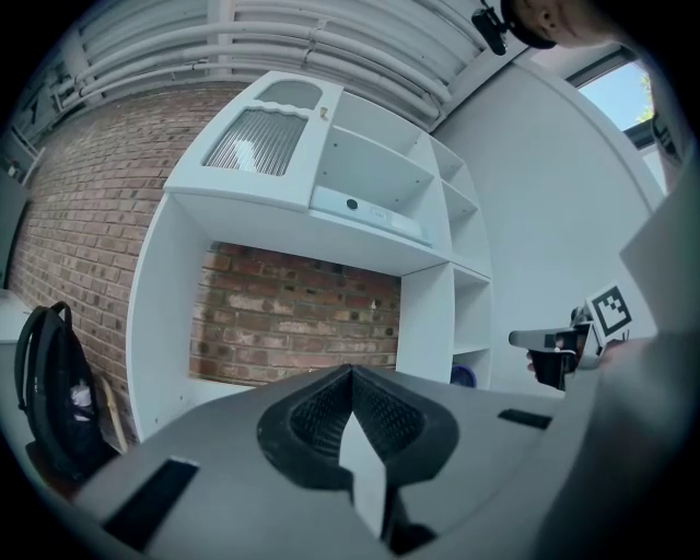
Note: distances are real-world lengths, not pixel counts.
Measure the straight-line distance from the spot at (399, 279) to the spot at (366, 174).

About 0.484 meters

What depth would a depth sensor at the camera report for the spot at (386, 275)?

About 0.753 meters

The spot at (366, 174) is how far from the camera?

About 0.554 meters

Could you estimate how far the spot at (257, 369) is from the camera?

About 0.490 meters

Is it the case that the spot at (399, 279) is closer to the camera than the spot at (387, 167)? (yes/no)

No

